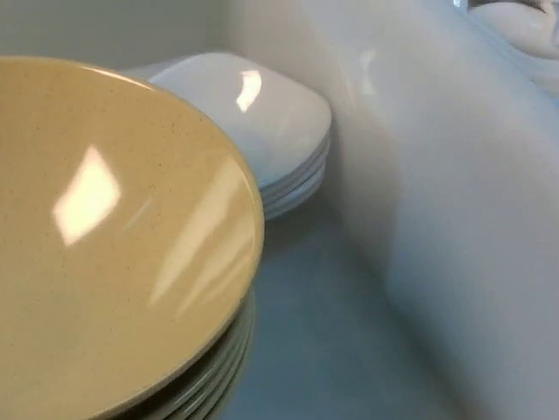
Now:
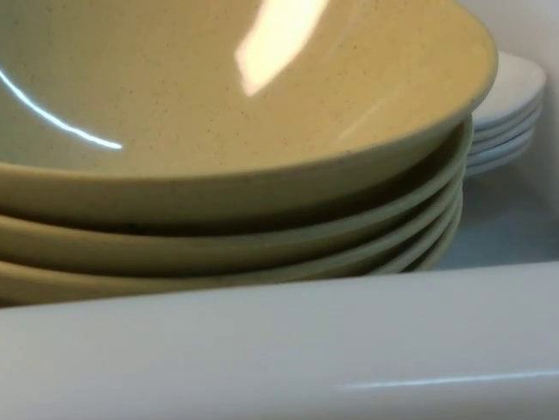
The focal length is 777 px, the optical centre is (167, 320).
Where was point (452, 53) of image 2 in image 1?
[232, 197]
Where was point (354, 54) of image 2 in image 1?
[159, 174]
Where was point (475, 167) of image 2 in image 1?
[278, 212]
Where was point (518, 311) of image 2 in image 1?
out of view
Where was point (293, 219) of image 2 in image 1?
out of view
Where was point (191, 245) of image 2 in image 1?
out of view
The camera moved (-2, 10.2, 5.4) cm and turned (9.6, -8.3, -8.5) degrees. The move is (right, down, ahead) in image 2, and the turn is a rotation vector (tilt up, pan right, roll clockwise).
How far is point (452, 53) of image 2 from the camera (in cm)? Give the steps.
In image 1: (232, 197)
Lens distortion: small
Without the rotation = (232, 197) rotated by (-9.6, 8.3, 8.5) degrees = (354, 346)
Parallax in y = 346 − 53 = 293 px
Pixels from centre = 346 − 320 = 26 px
Depth = (focal length × move down − pixels from centre × move ahead) ÷ parallax = (777 × 10.2 − 26 × 5.4) ÷ 293 = (7925.4 − 140.4) ÷ 293 = 7785 ÷ 293 = 26.6 cm
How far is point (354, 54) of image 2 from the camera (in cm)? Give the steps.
In image 1: (159, 174)
Lens distortion: small
Without the rotation = (159, 174) rotated by (-9.6, 8.3, 8.5) degrees = (283, 314)
Parallax in y = 314 − 54 = 260 px
Pixels from centre = 314 − 320 = -6 px
Depth = (focal length × move down − pixels from centre × move ahead) ÷ parallax = (777 × 10.2 − (-6) × 5.4) ÷ 260 = (7925.4 − (-32.4)) ÷ 260 = 7957.8 ÷ 260 = 30.6 cm
